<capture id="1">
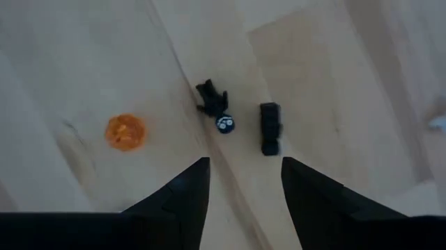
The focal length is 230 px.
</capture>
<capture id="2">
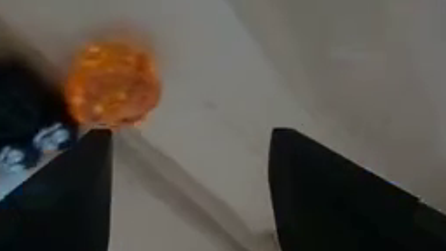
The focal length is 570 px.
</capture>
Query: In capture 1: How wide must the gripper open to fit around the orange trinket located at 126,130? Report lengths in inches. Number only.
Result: 1.0
